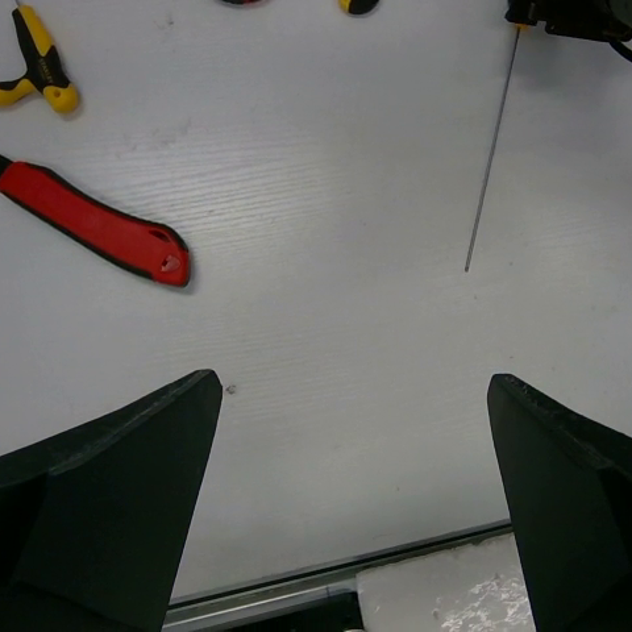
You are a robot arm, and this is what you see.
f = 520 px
Does the end effector have to travel left to line up with the red plastic utility knife near <88, 227>? Format: JSON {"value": true}
Does the end effector have to travel left to line up with the thin metal rod near <493, 152>? Format: JSON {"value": false}
Does the end effector have to travel left to line up with the small yellow-and-black T-handled key near <36, 66>? Format: JSON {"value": true}
Can you tell how far the small yellow-and-black T-handled key near <36, 66> is from the camera (inches)? Format: JSON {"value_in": 13.7}
Project the fingertip-to-red plastic utility knife near <88, 227> vector onto the approach axis: how long is it (inches)? Format: JSON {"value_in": 7.3}
